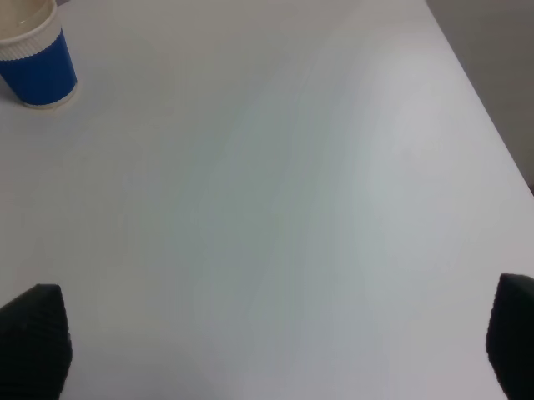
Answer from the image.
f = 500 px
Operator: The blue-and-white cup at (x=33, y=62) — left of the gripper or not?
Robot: yes
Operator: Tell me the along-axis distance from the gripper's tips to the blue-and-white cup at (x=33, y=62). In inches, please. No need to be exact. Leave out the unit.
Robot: 14
